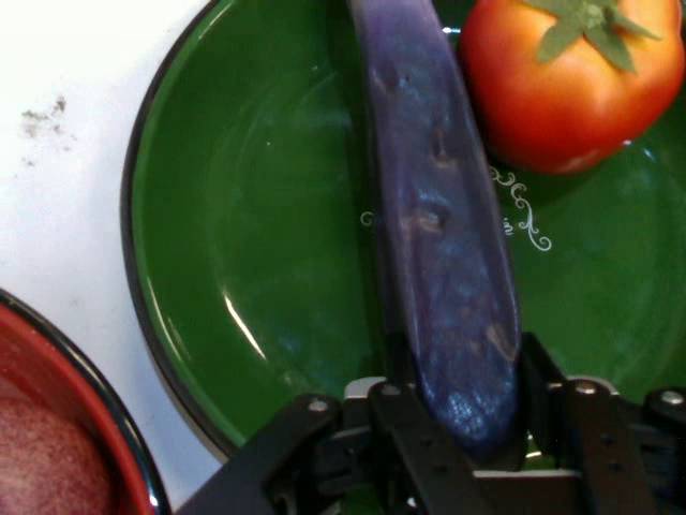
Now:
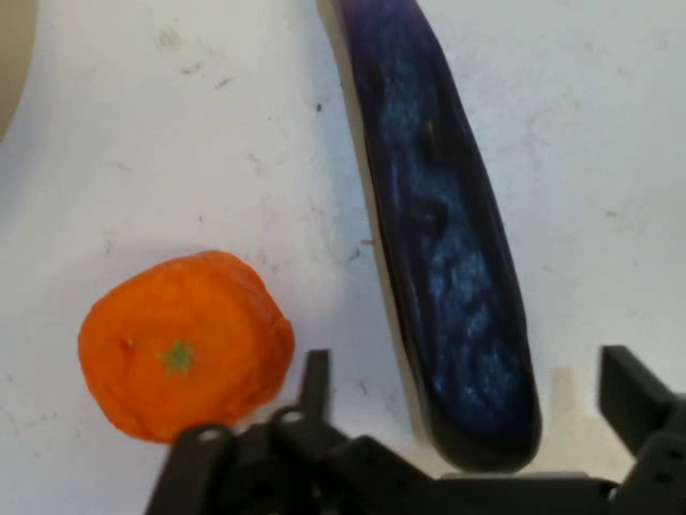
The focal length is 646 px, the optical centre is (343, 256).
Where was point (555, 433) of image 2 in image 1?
out of view
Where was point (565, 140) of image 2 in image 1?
out of view
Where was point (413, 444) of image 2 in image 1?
out of view
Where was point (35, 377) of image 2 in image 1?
out of view
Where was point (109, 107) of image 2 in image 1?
out of view
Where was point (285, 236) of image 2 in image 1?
out of view
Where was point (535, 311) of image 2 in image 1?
out of view
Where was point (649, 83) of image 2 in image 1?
out of view
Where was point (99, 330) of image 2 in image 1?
out of view
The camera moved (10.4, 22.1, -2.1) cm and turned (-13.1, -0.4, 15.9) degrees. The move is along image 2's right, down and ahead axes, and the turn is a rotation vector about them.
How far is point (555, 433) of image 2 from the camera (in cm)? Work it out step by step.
In image 1: out of view, so can't triangulate
Depth ≈ 23.1 cm
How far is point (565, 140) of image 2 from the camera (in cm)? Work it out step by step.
In image 1: out of view, so can't triangulate
Depth ≈ 23.6 cm
